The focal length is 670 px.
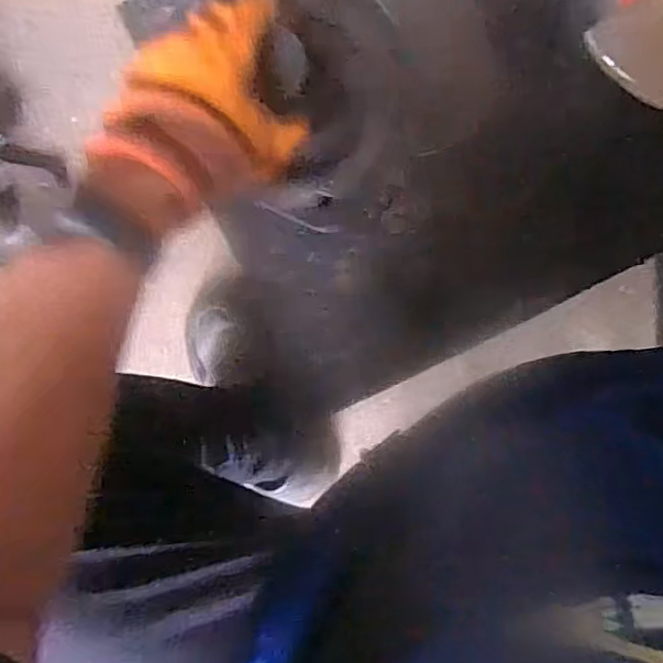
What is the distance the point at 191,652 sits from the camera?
1.191 ft

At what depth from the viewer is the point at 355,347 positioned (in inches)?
17.77

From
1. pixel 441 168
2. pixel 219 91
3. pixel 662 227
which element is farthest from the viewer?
pixel 441 168

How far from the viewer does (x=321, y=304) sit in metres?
0.449

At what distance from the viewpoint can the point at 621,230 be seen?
39.1 centimetres

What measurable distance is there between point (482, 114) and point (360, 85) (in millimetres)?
79

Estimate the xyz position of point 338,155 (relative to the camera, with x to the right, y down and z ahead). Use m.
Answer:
(0.007, -0.115, 0.435)

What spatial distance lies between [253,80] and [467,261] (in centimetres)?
17.1

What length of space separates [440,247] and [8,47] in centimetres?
69.1

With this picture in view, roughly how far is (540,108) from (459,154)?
0.057 metres

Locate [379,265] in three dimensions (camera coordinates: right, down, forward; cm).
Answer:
(3.5, -4.5, 44.7)

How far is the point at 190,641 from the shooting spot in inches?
14.28

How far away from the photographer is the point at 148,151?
13.19 inches

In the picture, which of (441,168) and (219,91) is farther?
(441,168)

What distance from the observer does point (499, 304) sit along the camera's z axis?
425 mm

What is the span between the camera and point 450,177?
42.3cm

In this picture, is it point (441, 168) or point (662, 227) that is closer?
point (662, 227)

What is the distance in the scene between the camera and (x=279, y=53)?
1.237 feet

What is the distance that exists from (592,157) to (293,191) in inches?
7.46

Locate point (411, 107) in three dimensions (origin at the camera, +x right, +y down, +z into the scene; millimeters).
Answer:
(53, -142, 417)

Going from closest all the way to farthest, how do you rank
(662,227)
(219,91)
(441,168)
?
(219,91) → (662,227) → (441,168)

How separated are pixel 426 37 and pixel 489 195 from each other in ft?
0.340

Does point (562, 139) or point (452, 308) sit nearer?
point (562, 139)
